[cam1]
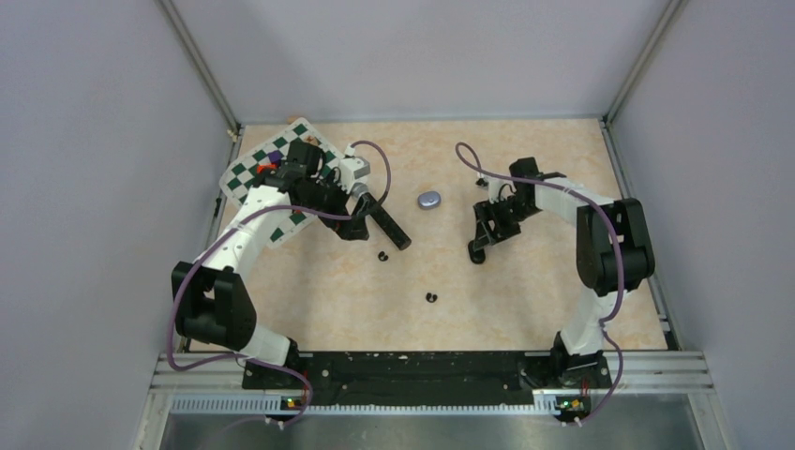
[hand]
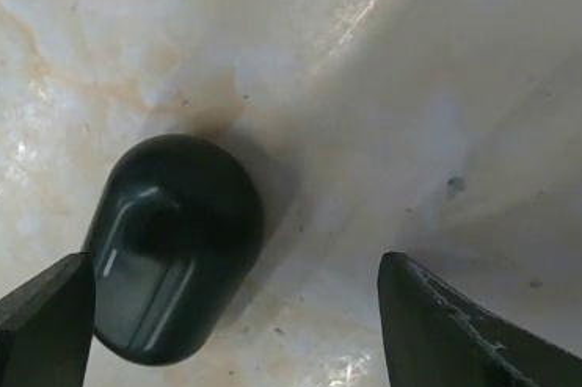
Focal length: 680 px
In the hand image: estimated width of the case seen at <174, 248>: 0.037 m.
